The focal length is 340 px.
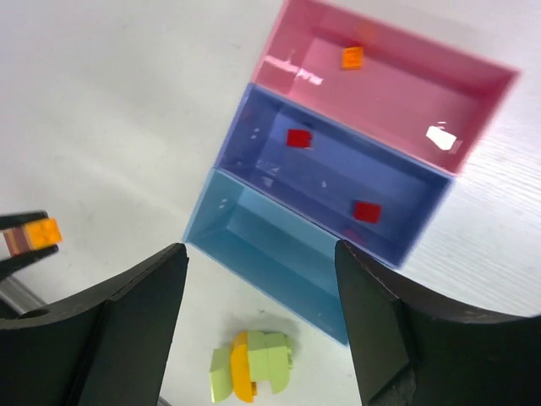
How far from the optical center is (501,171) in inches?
10.60

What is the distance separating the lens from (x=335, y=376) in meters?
0.337

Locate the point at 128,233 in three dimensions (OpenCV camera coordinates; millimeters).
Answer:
(-180, 35, 415)

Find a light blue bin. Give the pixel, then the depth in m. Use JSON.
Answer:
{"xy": [280, 249], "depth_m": 0.342}

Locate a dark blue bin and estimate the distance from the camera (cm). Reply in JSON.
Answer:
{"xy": [330, 173], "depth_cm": 31.6}

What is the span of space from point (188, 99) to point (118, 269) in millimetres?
232

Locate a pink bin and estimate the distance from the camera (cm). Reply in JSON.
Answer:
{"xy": [406, 96], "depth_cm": 28.6}

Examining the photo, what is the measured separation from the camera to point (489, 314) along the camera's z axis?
0.220ft

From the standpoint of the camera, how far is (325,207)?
31.5 centimetres

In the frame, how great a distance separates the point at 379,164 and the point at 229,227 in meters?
0.166

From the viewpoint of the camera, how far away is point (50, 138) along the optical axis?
44.8 cm

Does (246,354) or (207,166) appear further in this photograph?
(207,166)

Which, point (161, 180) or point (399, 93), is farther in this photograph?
point (161, 180)

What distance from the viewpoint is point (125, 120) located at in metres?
0.400

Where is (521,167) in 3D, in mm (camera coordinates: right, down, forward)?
(200, -30, 264)

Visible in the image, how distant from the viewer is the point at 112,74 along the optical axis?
0.400 meters

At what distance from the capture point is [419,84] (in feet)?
0.923

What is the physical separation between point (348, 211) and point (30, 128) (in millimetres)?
447

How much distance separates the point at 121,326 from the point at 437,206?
0.207m

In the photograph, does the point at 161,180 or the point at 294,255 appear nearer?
the point at 294,255
